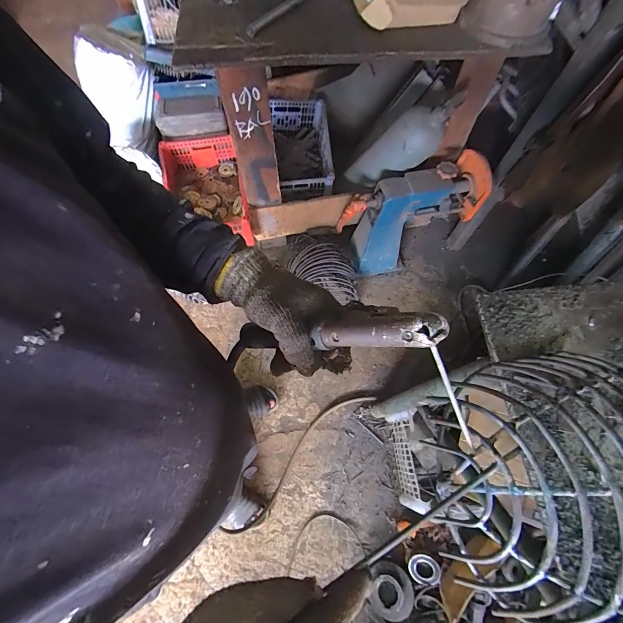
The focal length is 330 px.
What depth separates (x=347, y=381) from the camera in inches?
48.72

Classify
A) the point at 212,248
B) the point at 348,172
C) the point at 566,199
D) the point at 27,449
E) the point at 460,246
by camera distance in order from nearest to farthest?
the point at 27,449 → the point at 212,248 → the point at 566,199 → the point at 348,172 → the point at 460,246

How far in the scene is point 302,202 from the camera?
1223 mm

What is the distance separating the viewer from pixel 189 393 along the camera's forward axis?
249 mm

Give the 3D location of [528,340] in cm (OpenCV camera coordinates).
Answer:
(24.8, 3.4, 37.7)

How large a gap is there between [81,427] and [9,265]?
0.089 m

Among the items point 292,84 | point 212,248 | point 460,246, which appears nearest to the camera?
point 212,248

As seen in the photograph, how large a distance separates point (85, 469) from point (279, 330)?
0.573 feet

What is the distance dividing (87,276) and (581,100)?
1.004 meters

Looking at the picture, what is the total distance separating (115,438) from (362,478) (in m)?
1.083

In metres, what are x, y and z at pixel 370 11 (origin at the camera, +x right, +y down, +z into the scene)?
(0.145, -0.732, 0.807)

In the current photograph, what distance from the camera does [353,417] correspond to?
119.1 centimetres

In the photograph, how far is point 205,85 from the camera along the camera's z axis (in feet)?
4.033

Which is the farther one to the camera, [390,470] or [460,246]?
[460,246]

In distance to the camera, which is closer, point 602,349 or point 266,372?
point 602,349

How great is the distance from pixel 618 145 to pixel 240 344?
96.8 cm

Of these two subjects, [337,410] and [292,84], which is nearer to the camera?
[337,410]

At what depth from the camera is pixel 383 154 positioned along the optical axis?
3.631 ft

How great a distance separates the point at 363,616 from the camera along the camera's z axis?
0.971 metres

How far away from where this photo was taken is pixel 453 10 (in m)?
0.748

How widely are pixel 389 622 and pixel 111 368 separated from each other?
1.197 meters

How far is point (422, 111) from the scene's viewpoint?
95.8 cm

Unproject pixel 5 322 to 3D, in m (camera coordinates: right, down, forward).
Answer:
(-0.138, 0.005, 0.149)
